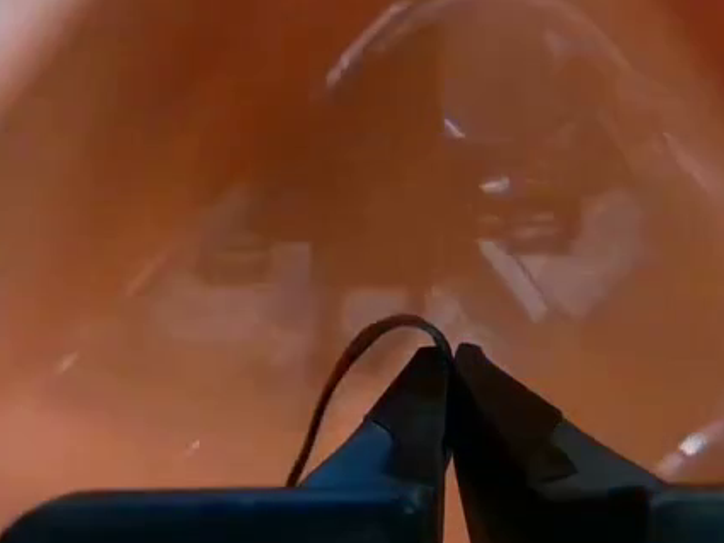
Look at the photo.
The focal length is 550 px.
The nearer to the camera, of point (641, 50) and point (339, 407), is point (641, 50).
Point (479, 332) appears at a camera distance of 5.2 inches.
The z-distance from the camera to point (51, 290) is 5.3 inches.
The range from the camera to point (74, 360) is 5.5 inches.
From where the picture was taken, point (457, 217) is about 5.0 inches away.
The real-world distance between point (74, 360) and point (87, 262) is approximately 1.0 inches.
